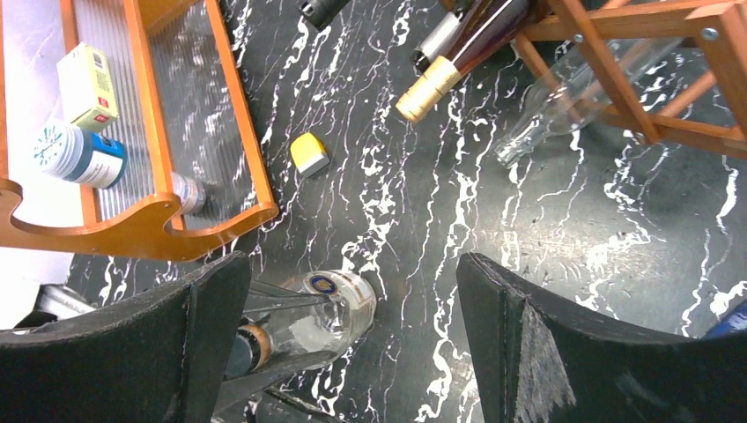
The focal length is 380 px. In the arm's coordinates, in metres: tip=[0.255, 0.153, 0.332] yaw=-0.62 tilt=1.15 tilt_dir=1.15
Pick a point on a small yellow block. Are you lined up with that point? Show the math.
Small yellow block: at (308, 153)
Going straight down, the gripper lands at: (477, 289)
Error right in the picture ≈ -0.211 m
Error up in the picture ≈ 0.189 m
Picture right, in the arm's axes = (cos(yaw), sin(yaw)) = (cos(-0.62), sin(-0.62)) = (0.814, -0.581)
Picture up, in the arm's axes = (-sin(yaw), cos(yaw)) = (0.581, 0.814)
Move = error right * picture right + error up * picture up = -0.211 * (0.814, -0.581) + 0.189 * (0.581, 0.814) = (-0.062, 0.276) m
Goal = tip + move = (0.255, 0.153) + (-0.062, 0.276) = (0.193, 0.429) m
Length of the move = sqrt((-0.062)^2 + 0.276^2) = 0.283 m
Lined up (within 0.02 m)? 0.283 >= 0.02, so no
